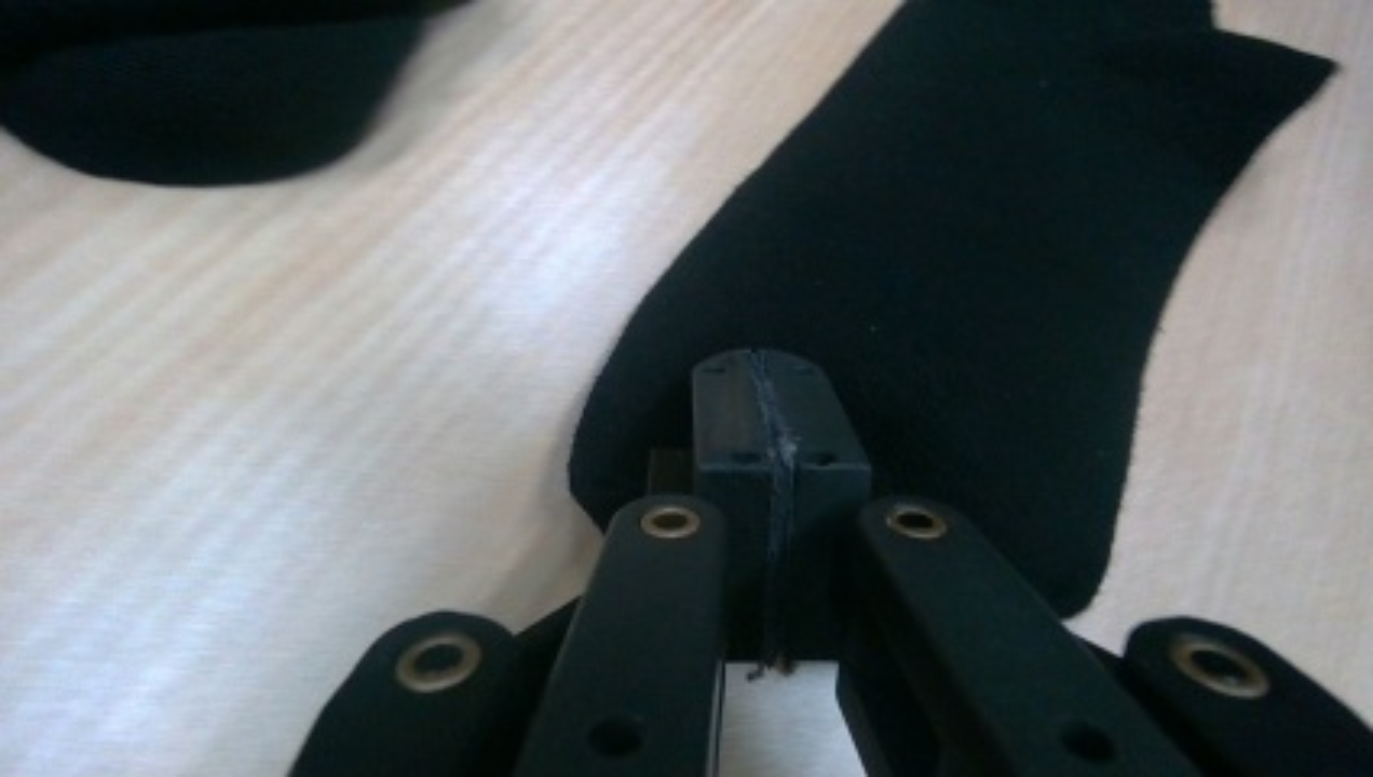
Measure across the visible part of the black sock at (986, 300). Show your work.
True size ≈ 8.3 cm
Opposite edges: (739, 190), (1141, 370)
Apparent size = √((1141 − 739)² + (370 − 190)²) = 440 px
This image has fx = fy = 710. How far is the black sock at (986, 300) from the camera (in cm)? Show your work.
Depth = focal length × true size / apparent size = 710 × 8.3 / 440 = 13.4 cm
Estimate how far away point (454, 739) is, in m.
0.05
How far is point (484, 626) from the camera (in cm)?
6.1
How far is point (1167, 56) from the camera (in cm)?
16.1
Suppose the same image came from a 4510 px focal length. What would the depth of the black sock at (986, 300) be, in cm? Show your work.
Depth = focal length × true size / apparent size = 4510 × 8.3 / 440 = 85.1 cm
